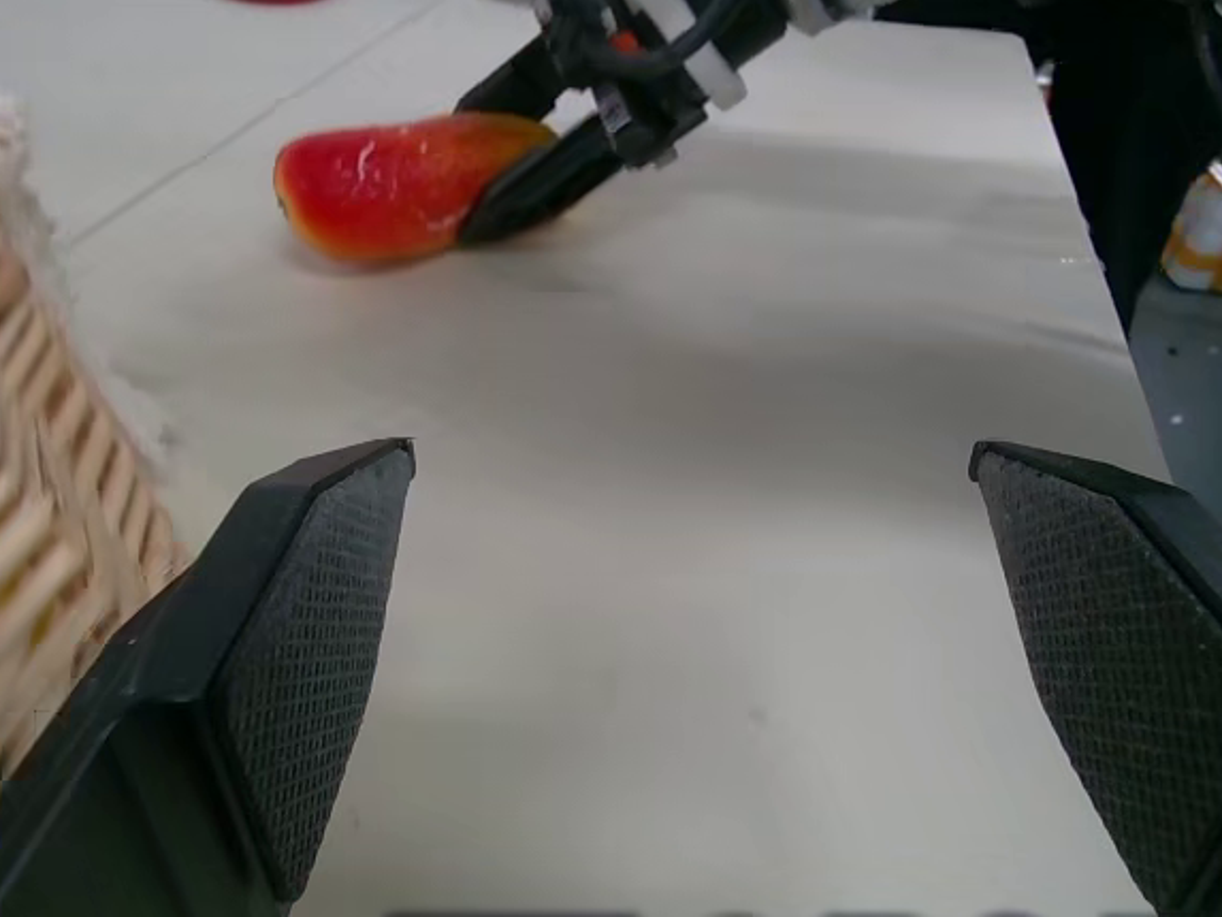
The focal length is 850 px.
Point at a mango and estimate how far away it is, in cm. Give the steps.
Pixel: (382, 192)
Edges: (409, 124), (427, 255)
Size in pixels = √((427 − 409)² + (255 − 124)²) = 132 px
Physical size ≈ 4.5 cm
Distance = focal length × physical size ÷ size in pixels = 850 × 4.5 ÷ 132 = 29.0 cm
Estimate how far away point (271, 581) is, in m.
0.066
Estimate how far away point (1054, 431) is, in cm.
25.4
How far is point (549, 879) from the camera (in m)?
0.148
